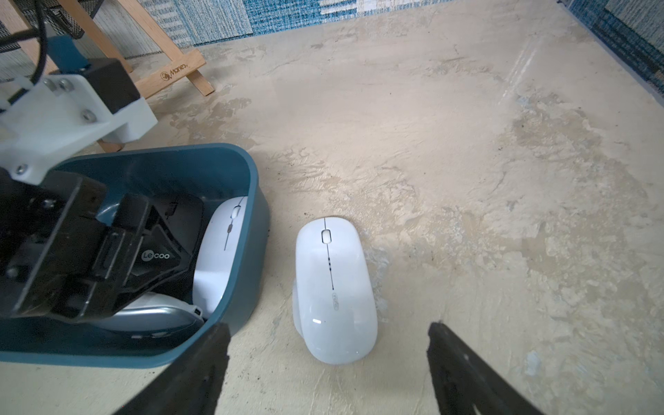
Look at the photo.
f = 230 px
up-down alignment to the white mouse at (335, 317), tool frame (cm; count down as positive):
5
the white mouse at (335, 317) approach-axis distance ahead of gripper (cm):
5
